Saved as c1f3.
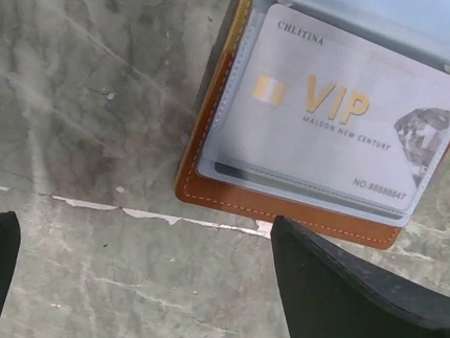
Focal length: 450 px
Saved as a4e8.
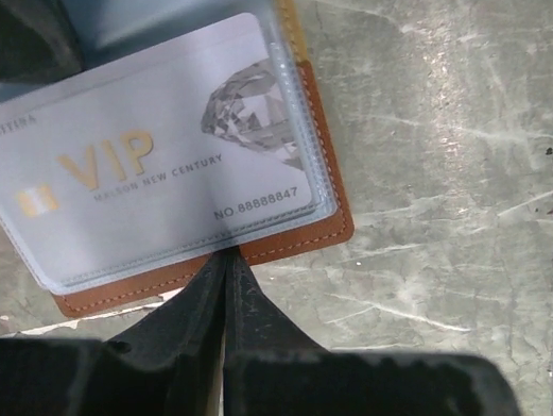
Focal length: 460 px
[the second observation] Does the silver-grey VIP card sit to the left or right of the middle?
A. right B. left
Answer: B
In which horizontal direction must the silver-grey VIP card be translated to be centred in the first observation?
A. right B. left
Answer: B
